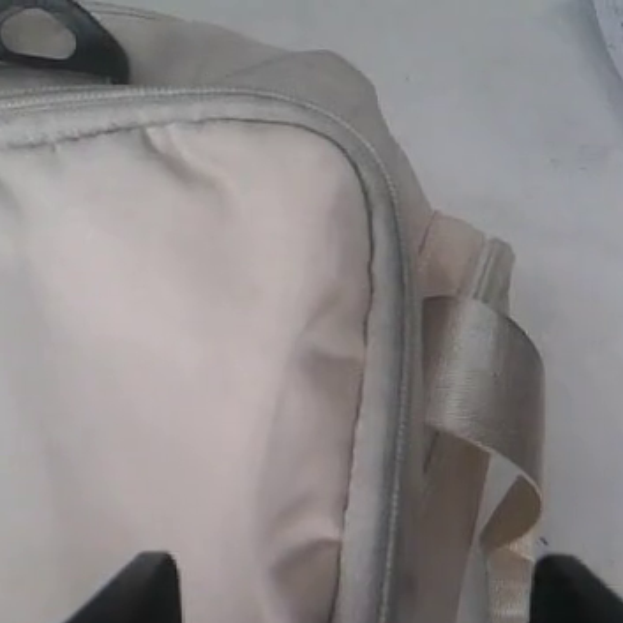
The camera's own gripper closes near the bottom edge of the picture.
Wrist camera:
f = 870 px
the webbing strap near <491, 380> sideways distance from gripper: 3.3 centimetres right
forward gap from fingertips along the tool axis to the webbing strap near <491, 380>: 9.3 centimetres
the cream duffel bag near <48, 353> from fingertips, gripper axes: 6.9 centimetres left, 1.0 centimetres up and 8.5 centimetres forward
